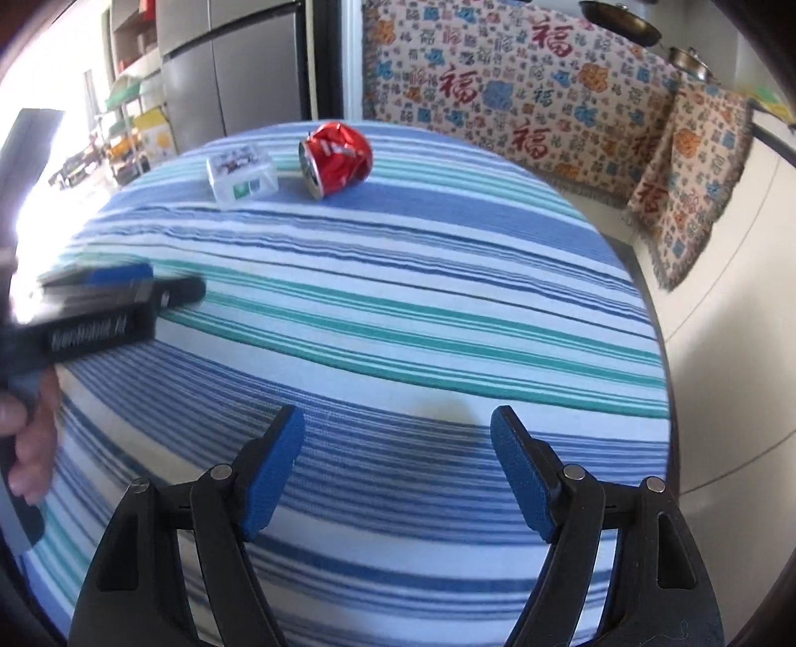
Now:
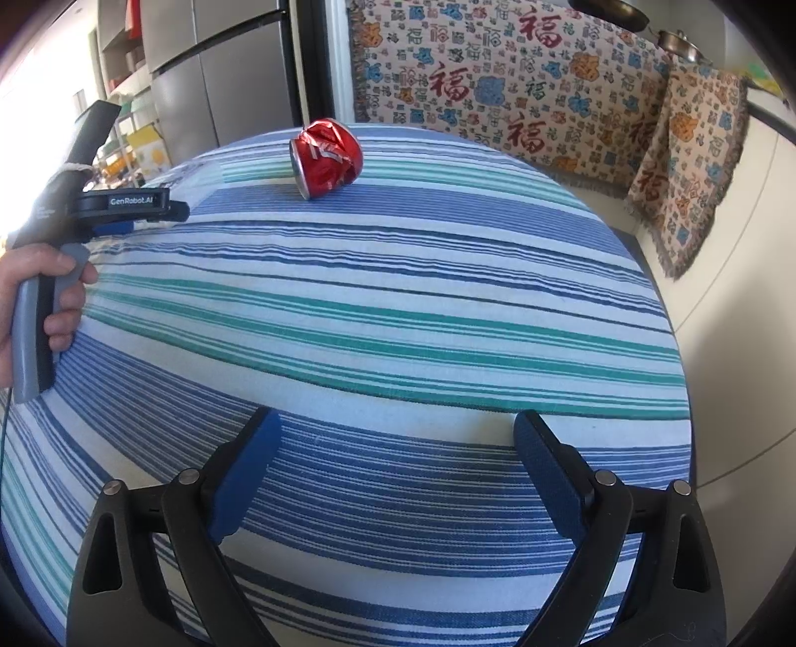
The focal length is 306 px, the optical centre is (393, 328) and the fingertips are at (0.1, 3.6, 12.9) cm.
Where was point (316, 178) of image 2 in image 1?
[328, 175]
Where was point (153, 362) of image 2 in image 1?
[170, 342]
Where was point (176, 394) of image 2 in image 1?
[192, 371]
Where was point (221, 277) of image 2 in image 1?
[236, 263]
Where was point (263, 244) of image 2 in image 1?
[277, 234]
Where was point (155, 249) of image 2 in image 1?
[169, 233]
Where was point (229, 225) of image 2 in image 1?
[243, 213]
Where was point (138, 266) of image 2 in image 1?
[151, 247]
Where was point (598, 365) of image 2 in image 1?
[583, 362]
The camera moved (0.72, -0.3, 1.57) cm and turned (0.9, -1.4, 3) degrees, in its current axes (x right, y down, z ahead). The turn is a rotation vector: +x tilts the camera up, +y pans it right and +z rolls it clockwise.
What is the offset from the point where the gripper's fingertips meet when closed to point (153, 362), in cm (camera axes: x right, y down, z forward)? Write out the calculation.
Match in image 1: (170, 342)
Lens distortion: too large to triangulate
Depth by eye: about 14.0 cm
Right of the camera: about -14.2 cm
Down from the camera: about 2.0 cm
From the fingertips = (right, down, depth) - fingertips = (-14.2, 2.0, 14.0) - (0.1, 3.6, 12.9) = (-14.3, -1.6, 1.1) cm
Between the fingers? no
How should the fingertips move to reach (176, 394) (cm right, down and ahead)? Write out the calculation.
Match in image 1: (192, 371)
Lens distortion: too large to triangulate
Depth by eye: about 12.9 cm
Right of the camera: about -11.4 cm
Down from the camera: about 3.5 cm
From the fingertips = (right, down, depth) - fingertips = (-11.4, 3.5, 12.9) - (0.1, 3.6, 12.9) = (-11.5, -0.1, 0.0) cm
Between the fingers? no
